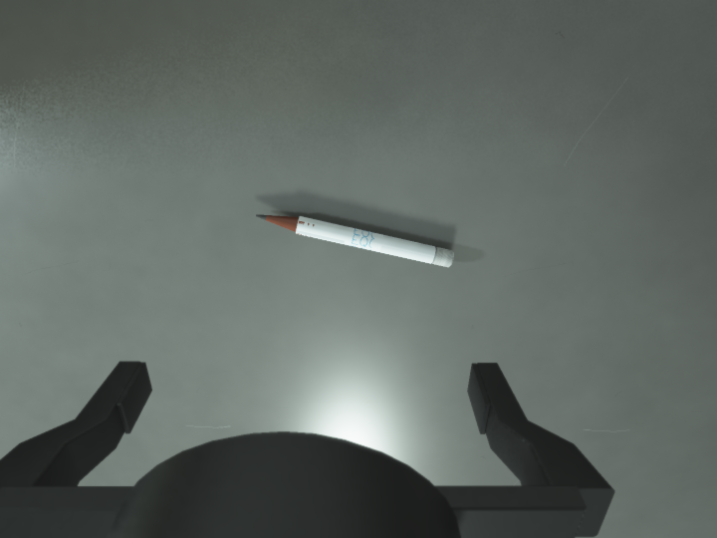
Please identify which of the marker and pixel (670, 381) is closest to the gripper fingertips. -> marker
Estimate the gripper-frame move that brings the fingertips to pixel (407, 138). Report lengths in m. Count left and down and forward as positive. -> [-0.045, -0.036, 0.160]
How far forward of the tool tip is pixel (468, 51), along the tool axis? Report lengths in m. -> 0.157
Say whether pixel (468, 51) is left of the gripper. Reply YES or NO. -> NO
Need the vertical delta between the gripper's pointing axis and pixel (468, 51) in tool coordinates. Report lengths in m. Count down as positive. -> -0.082
